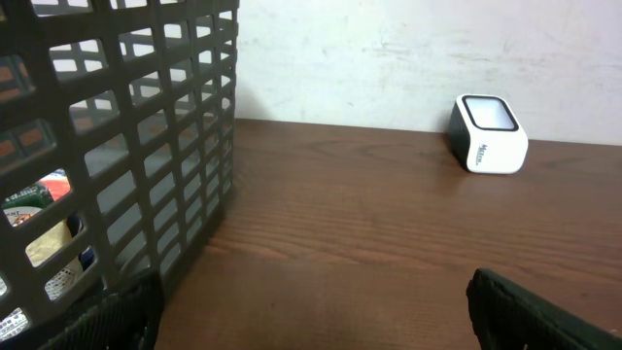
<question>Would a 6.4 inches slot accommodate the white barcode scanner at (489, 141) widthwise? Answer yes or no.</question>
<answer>Yes.</answer>
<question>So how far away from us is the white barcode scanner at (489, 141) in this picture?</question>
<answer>Around 45.8 centimetres.</answer>
